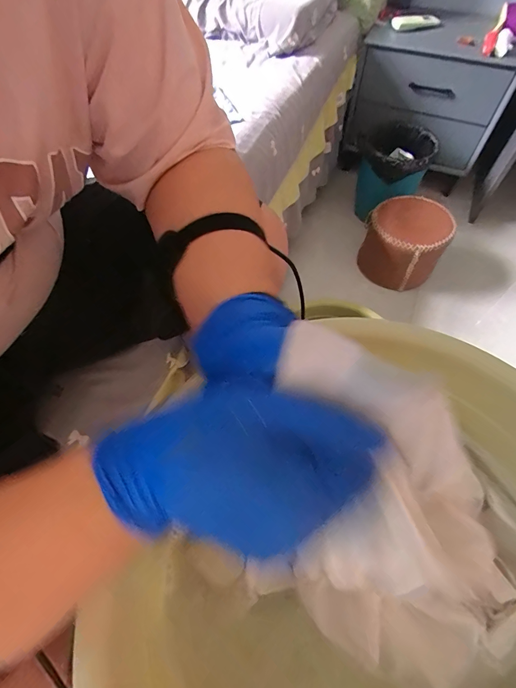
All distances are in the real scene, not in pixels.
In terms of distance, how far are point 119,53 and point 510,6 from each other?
122.8cm

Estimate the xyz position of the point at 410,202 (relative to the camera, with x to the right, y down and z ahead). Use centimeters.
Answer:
(42.8, -39.8, 96.8)

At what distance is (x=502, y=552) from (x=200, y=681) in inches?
11.28

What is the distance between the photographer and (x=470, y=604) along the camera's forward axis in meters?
0.30

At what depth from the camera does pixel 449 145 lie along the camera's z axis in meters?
1.06

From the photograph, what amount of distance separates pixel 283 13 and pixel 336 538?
1.15m

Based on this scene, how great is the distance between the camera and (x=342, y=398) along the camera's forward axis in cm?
17.7

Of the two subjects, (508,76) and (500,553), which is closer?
(500,553)

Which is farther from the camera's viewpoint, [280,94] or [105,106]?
[280,94]

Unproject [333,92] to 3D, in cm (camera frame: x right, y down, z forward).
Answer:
(21.8, -72.5, 99.5)

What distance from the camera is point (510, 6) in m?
0.90

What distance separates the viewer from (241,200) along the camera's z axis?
338 millimetres

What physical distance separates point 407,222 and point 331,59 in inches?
20.19

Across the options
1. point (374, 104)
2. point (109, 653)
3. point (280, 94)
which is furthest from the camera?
point (374, 104)

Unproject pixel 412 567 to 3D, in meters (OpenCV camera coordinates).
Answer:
(0.078, 0.113, 0.174)

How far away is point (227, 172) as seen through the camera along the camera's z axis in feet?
1.10

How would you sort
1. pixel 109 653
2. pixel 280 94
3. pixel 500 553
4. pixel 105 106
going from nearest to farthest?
1. pixel 109 653
2. pixel 105 106
3. pixel 500 553
4. pixel 280 94

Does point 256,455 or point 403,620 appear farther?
point 403,620

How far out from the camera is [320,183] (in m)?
1.13

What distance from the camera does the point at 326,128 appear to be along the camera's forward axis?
1.04 m

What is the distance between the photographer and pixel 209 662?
271 millimetres

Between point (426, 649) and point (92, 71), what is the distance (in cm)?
50.2

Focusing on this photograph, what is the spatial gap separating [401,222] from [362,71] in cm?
49.7
